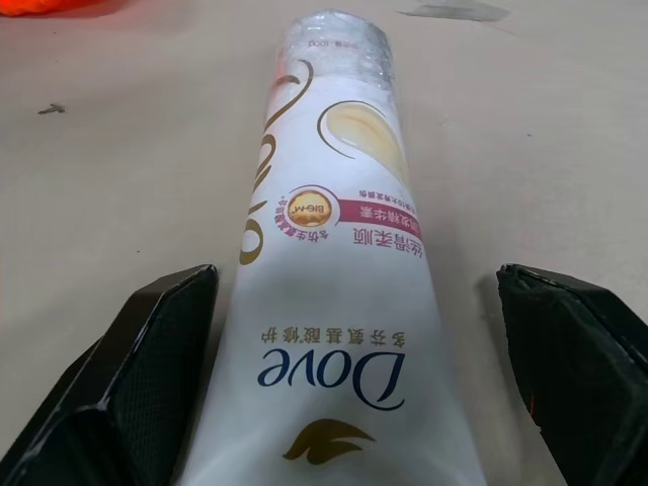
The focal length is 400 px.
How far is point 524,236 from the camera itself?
11.7 cm

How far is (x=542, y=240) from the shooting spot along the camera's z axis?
11.6 centimetres

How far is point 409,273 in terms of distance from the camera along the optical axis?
87 mm

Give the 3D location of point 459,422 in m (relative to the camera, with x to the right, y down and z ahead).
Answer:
(0.026, 0.033, 0.073)

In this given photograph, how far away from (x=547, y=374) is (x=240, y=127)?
0.388 feet

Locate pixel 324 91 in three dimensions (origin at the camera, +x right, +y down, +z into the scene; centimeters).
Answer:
(0.2, -4.4, 11.7)

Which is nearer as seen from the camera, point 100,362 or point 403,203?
point 100,362

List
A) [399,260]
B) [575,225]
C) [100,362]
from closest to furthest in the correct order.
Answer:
[100,362] < [399,260] < [575,225]

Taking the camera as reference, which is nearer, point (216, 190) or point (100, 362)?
point (100, 362)

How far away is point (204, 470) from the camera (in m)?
0.066

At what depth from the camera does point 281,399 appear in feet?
0.226

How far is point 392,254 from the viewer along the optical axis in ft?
0.289

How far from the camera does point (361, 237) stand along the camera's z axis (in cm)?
8.8

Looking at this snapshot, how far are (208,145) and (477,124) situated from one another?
0.100 meters

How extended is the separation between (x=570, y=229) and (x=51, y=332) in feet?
0.467

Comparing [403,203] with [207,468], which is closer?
[207,468]

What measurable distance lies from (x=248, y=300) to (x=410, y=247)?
0.126 ft

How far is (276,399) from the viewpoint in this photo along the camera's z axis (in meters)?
0.069

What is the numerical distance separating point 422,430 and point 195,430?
41mm

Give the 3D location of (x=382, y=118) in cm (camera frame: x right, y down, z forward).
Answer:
(1.8, -3.6, 11.6)

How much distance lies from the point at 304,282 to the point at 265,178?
35 millimetres

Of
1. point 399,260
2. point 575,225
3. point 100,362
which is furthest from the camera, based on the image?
point 575,225

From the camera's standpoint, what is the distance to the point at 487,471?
78 mm
